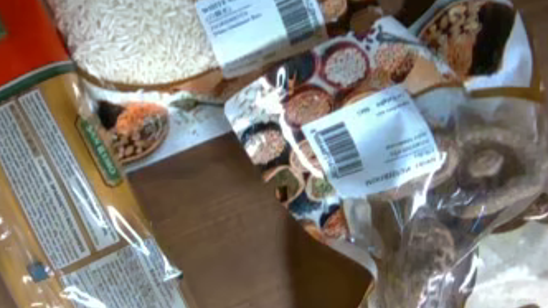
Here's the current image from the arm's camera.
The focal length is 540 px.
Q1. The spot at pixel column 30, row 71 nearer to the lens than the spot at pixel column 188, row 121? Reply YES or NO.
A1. YES

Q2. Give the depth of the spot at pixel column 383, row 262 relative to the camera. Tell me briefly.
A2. 9.5in from the camera.

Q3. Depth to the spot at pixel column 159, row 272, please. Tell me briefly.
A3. The spot at pixel column 159, row 272 sits about 9.1in away.

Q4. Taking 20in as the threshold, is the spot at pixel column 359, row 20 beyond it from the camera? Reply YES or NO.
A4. NO

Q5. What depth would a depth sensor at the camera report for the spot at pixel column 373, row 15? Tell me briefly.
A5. Around 9.6in.

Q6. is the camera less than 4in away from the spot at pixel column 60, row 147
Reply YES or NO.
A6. NO

